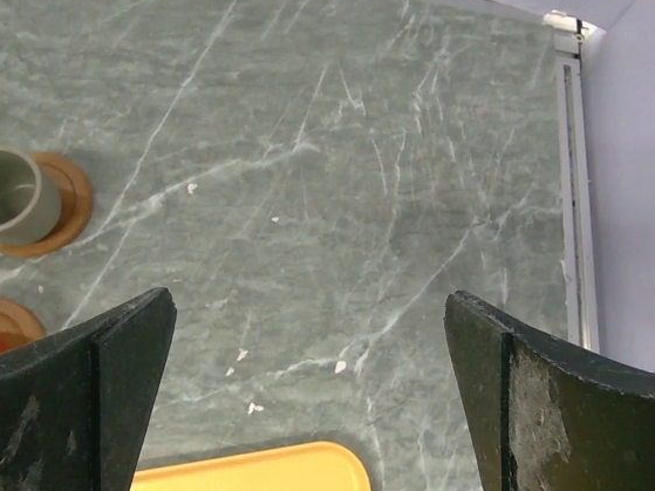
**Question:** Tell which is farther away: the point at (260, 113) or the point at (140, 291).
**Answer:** point at (260, 113)

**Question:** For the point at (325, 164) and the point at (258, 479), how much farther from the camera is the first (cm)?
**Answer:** 8.5

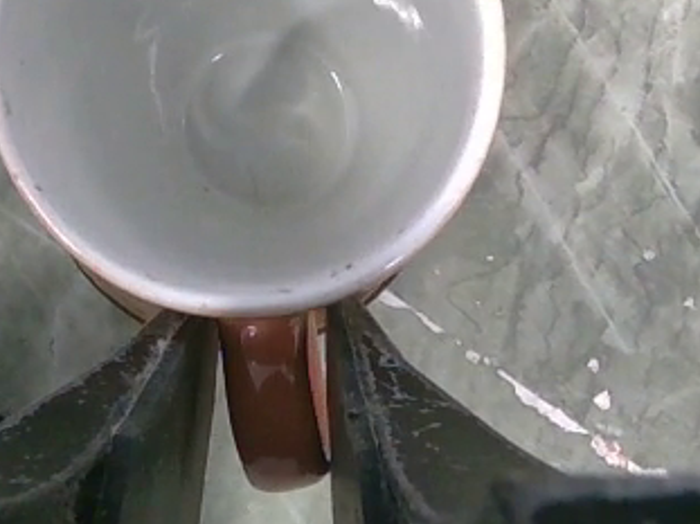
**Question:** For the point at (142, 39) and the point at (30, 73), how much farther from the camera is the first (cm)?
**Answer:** 2.6

